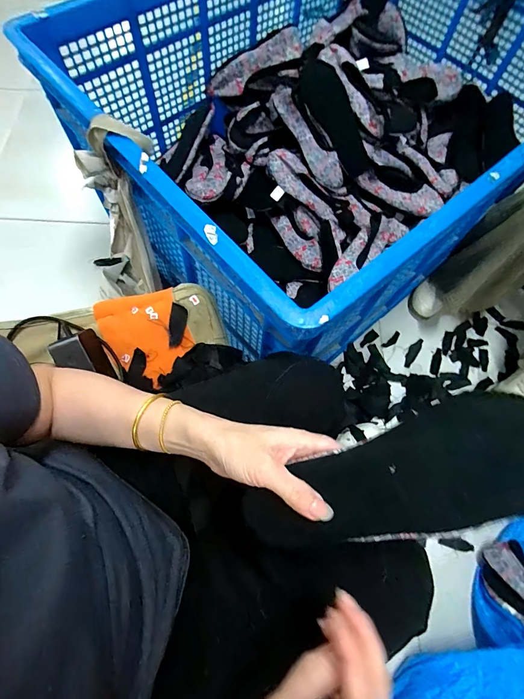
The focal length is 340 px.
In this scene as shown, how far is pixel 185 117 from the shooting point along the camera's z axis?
796mm

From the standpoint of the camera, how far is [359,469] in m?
0.27

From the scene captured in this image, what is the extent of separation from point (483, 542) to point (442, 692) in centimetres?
30.6

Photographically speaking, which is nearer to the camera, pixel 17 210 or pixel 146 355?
pixel 146 355

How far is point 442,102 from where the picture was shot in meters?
0.99

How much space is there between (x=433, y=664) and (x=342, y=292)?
2.483 feet

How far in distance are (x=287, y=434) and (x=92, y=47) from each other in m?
0.70

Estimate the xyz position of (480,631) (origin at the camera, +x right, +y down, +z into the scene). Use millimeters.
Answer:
(451, 583, 698)

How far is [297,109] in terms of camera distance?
0.74 metres

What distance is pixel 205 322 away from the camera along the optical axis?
48.6 centimetres

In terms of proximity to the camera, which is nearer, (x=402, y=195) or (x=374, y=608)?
(x=374, y=608)

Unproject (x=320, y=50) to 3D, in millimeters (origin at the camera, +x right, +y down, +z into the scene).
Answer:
(139, -709, 802)

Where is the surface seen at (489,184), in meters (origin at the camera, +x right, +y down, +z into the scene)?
(0.301, -0.218, 0.447)

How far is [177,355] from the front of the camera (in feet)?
1.62

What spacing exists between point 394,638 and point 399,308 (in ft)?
2.73

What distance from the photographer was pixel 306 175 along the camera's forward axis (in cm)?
79.5

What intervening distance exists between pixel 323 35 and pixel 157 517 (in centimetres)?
106.0

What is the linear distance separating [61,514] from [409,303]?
982 millimetres

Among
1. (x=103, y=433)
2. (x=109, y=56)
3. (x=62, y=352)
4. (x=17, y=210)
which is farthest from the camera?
(x=17, y=210)

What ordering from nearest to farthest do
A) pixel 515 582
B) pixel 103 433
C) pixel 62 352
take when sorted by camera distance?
1. pixel 103 433
2. pixel 62 352
3. pixel 515 582

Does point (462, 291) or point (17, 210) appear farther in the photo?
point (17, 210)

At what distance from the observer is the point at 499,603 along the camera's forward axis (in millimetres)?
711

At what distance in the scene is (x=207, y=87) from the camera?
76.8 cm
